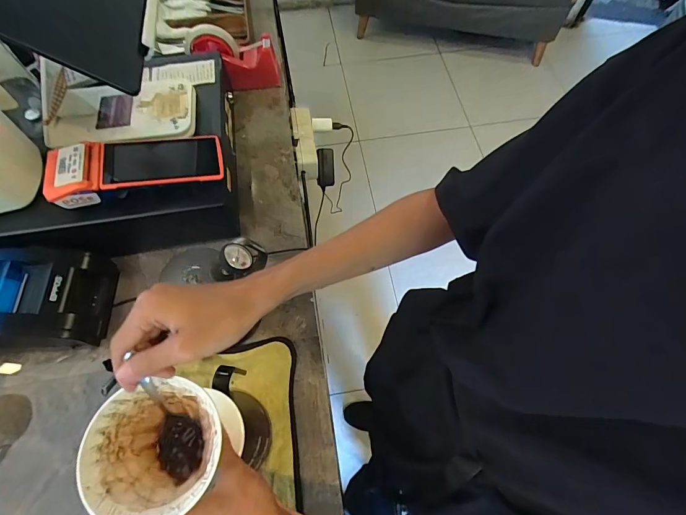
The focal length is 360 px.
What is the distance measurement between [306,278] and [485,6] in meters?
2.27

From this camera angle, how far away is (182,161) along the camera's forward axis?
62.5 cm

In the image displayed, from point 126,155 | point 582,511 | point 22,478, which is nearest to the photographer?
point 582,511

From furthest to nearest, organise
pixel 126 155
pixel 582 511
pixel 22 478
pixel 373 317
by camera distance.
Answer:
pixel 373 317 → pixel 126 155 → pixel 22 478 → pixel 582 511

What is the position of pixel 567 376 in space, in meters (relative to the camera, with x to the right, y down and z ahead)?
(0.137, 0.073, 0.218)

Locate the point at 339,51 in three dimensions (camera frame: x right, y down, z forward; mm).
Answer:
(-19, -1148, 1982)

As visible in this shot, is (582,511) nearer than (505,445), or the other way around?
(582,511)

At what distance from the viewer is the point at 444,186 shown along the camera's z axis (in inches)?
14.68

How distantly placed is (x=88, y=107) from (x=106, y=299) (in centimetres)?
28.8

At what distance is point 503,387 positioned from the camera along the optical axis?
0.27 metres

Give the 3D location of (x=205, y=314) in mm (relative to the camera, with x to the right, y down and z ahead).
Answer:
(-110, 46, 285)

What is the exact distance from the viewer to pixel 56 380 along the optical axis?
1.611 feet

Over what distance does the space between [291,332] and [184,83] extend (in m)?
0.43

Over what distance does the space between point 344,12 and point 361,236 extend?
2.58 metres

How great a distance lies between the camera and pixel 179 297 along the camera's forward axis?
28.9 cm

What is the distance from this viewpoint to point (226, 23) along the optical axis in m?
0.80

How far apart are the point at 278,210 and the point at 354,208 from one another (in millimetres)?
1592

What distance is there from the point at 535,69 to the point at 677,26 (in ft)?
7.93

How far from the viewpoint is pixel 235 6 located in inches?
31.90

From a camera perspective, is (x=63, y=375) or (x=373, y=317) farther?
(x=373, y=317)

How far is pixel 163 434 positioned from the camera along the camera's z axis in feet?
1.15

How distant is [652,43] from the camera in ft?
0.69

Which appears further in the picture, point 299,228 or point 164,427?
point 299,228
